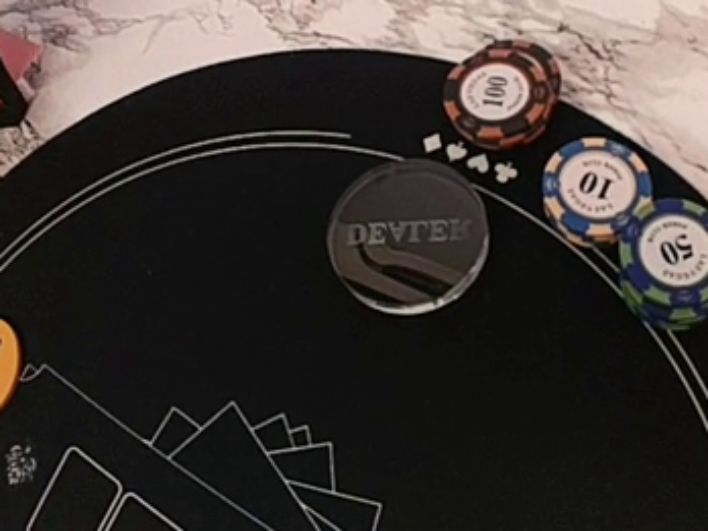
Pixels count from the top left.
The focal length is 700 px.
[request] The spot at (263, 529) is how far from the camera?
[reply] 23.8cm
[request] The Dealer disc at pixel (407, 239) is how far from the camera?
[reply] 25.9cm
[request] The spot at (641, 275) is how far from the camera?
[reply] 22.1cm
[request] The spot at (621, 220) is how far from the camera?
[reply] 23.4cm
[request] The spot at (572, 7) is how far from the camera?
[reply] 29.4cm
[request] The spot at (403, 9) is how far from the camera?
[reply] 31.7cm
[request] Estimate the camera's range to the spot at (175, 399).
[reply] 26.7cm
